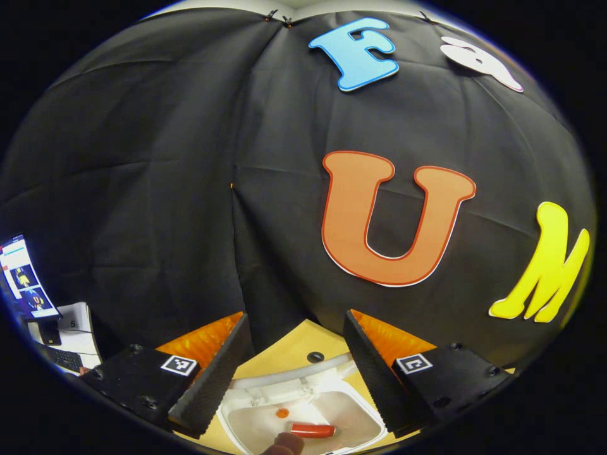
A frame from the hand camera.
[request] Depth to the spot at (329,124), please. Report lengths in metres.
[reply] About 0.372 m
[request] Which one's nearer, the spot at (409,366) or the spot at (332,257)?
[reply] The spot at (409,366)
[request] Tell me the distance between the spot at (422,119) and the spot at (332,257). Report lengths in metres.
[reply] About 0.362 m
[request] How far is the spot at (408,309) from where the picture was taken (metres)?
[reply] About 0.340 m
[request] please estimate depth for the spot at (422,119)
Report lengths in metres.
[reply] About 0.272 m
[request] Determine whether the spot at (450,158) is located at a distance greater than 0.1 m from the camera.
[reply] Yes
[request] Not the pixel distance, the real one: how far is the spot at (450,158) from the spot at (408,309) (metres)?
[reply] About 0.335 m
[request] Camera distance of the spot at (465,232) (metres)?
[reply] About 0.266 m
